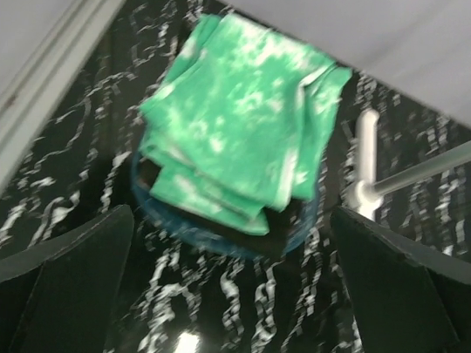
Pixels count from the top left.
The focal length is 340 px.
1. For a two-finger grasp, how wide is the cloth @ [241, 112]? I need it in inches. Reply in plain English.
The real width of the cloth @ [241, 112] is roughly 8.1 inches.
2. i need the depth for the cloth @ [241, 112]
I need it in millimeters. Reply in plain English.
Relative to the camera, the cloth @ [241, 112] sits at a depth of 448 millimeters.
